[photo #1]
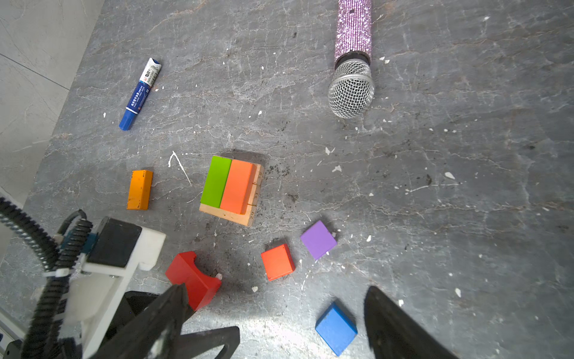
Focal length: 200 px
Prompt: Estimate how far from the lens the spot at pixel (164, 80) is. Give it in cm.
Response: 36.4

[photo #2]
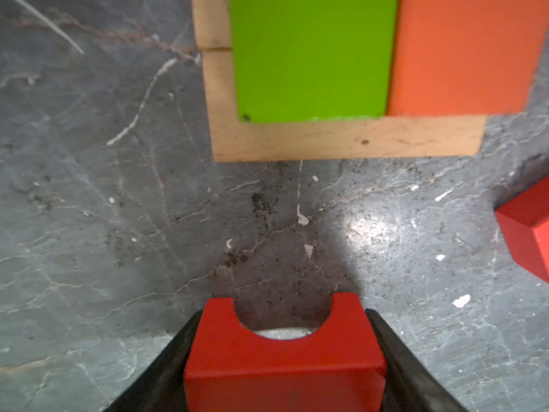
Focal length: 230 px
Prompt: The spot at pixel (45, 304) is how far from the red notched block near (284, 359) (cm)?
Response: 9.3

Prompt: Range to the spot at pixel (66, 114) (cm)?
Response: 7.1

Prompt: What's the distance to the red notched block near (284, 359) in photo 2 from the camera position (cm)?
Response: 7.3

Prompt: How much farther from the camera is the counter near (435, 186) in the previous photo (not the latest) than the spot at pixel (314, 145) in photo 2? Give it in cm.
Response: 14.9

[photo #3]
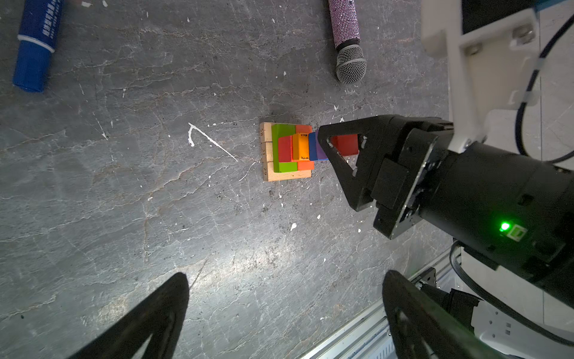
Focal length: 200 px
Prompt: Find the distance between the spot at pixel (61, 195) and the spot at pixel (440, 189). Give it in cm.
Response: 29.7

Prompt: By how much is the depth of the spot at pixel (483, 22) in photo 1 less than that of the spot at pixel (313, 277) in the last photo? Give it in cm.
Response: 10.5

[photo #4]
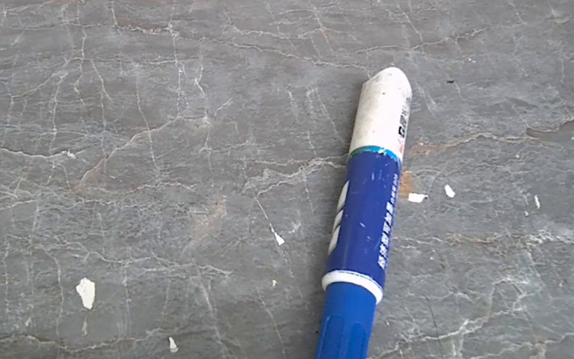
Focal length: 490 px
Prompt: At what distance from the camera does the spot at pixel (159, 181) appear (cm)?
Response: 18.9

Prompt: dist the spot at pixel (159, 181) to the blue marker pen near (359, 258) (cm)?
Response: 7.9

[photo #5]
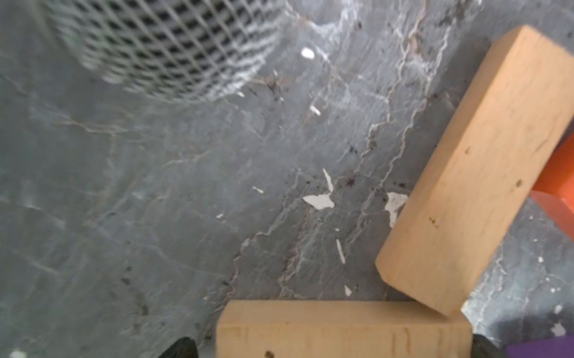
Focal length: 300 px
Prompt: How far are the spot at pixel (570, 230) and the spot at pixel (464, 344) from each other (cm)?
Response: 4.8

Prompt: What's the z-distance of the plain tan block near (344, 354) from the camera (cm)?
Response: 8.5

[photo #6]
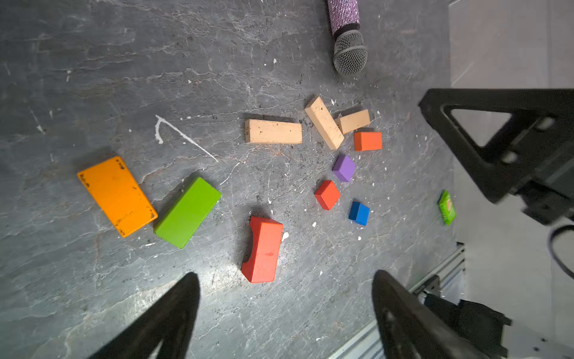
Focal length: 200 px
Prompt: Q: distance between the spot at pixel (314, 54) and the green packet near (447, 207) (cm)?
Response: 53.3

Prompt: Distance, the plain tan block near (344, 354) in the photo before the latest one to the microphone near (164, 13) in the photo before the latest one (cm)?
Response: 8.8

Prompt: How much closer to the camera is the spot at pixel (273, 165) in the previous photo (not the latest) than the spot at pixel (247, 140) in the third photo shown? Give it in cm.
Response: 17.4

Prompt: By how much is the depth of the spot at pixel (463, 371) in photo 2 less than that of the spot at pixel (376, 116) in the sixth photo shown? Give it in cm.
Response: 27.1

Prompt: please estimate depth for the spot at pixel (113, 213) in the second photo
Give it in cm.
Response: 8.2

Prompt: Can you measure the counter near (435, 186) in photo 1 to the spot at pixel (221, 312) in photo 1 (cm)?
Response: 28.1

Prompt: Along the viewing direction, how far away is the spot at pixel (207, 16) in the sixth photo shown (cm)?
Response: 21.6

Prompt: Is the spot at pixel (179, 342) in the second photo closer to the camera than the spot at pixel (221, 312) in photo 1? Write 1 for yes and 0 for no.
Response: 1

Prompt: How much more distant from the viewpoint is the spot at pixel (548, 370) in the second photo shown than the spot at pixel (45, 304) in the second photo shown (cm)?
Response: 2.6

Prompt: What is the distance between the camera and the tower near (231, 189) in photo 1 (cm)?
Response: 24.8

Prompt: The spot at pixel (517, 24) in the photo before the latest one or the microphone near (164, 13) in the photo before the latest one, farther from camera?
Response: spot at pixel (517, 24) in the photo before the latest one

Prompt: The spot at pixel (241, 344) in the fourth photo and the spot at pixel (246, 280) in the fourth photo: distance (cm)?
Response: 2.1

